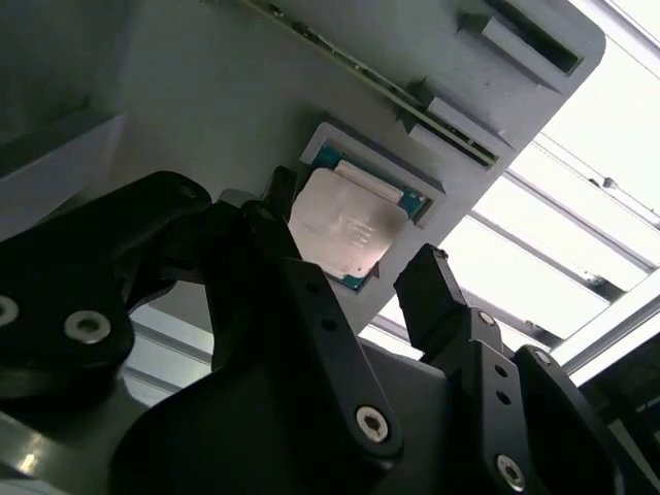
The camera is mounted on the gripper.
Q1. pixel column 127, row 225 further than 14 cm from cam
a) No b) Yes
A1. a

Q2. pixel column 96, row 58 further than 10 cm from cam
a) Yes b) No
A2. a

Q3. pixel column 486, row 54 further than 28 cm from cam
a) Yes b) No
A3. b

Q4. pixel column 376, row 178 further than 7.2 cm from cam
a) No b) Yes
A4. b

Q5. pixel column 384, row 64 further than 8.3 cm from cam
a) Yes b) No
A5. a

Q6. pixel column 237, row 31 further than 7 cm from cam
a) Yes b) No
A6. a

